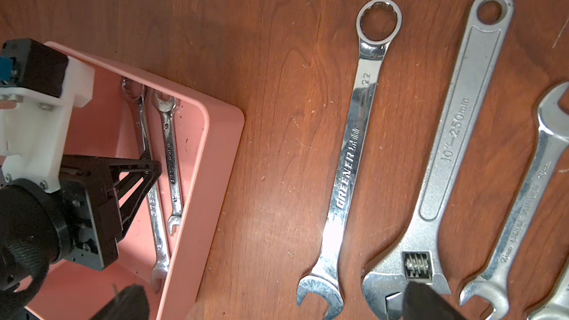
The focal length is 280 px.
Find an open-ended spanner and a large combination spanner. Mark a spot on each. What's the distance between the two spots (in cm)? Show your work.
Open-ended spanner: pixel (529, 196), depth: about 19.6 cm
Large combination spanner: pixel (355, 153), depth: about 22.4 cm
Offset in the image plane: about 12.0 cm
Depth offset = 22.4 - 19.6 = 2.8 cm
Straight-line distance = sqrt(offset in the image plane^2 + depth offset^2) = sqrt(12.0^2 + 2.8^2) = 12.3 cm
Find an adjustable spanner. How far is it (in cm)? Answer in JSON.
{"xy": [452, 140], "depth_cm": 20.3}
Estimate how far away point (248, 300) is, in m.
0.284
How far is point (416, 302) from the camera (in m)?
0.096
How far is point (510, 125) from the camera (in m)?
0.198
